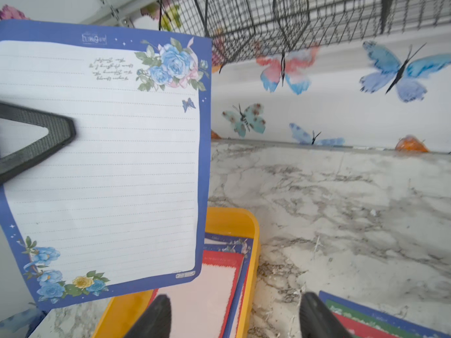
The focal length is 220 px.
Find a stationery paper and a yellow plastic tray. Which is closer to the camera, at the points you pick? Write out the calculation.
Stationery paper: pixel (102, 214), depth ≈ 16.4 cm
Yellow plastic tray: pixel (233, 222), depth ≈ 43.4 cm
Depths: 16.4 < 43.4
Answer: stationery paper
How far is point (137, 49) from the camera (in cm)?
15.5
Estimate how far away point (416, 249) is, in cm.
34.2
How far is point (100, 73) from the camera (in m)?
0.151
